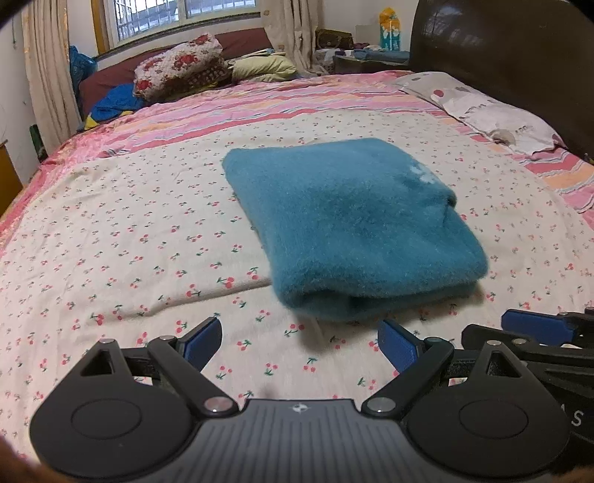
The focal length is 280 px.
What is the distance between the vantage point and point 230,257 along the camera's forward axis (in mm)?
298

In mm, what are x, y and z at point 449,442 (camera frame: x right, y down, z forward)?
(31, 39, 43)

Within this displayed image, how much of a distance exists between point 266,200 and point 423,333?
7.33 inches

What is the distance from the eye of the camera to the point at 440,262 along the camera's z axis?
218 mm

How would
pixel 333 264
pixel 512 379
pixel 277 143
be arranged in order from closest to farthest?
pixel 512 379, pixel 333 264, pixel 277 143

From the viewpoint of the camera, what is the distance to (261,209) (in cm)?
24.2

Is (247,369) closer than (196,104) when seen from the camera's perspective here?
Yes

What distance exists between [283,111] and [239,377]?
685 mm

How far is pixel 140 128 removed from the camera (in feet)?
2.364

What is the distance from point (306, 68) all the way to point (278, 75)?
475mm

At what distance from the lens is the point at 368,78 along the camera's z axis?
105.2 centimetres

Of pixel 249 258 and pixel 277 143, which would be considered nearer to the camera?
pixel 249 258

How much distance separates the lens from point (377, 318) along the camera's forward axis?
0.243 metres

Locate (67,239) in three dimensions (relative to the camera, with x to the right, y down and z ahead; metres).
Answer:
(-0.395, -0.033, 0.344)

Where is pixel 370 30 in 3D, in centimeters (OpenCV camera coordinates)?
(53.3, -173.8, 153.1)

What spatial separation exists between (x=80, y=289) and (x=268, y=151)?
30.6cm

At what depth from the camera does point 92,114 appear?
4.344 ft

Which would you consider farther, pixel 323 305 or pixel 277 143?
pixel 277 143

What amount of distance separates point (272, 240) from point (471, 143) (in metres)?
0.632

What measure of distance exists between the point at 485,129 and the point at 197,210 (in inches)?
30.65

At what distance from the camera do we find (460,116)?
683mm

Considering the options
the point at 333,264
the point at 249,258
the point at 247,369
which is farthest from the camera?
the point at 249,258

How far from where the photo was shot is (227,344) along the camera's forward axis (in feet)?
0.770
